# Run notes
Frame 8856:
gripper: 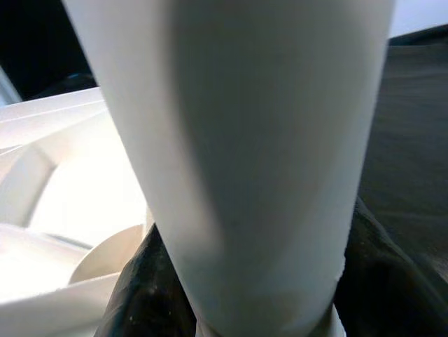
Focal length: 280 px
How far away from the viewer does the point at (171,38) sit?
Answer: 4.2 cm.
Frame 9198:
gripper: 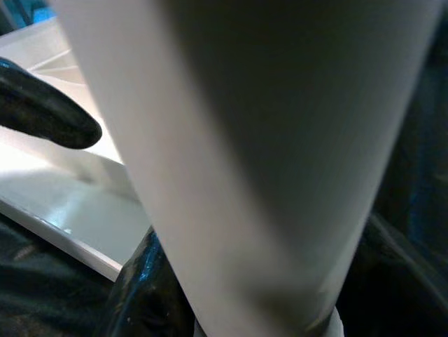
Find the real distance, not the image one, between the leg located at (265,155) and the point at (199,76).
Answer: 1.7 cm.
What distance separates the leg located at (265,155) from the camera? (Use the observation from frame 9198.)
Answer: 4.8 cm.
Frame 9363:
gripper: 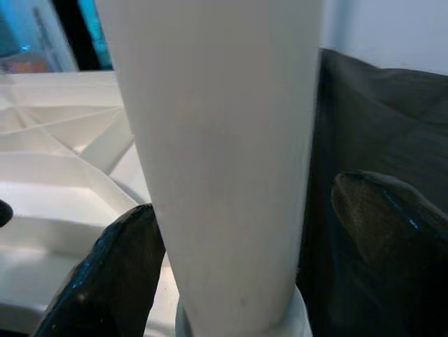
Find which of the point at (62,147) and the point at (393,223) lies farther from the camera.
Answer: The point at (62,147).
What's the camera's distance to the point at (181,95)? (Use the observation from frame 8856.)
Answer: 4.6 cm.
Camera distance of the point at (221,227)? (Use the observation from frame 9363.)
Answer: 6.2 cm.
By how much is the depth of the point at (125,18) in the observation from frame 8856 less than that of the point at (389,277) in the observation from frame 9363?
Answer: 2.9 cm.
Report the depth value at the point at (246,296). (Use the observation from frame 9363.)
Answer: 7.3 cm.
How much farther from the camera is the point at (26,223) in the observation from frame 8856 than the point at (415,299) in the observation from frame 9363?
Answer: 17.8 cm.
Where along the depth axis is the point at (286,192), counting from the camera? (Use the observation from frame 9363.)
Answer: 6.0 cm.
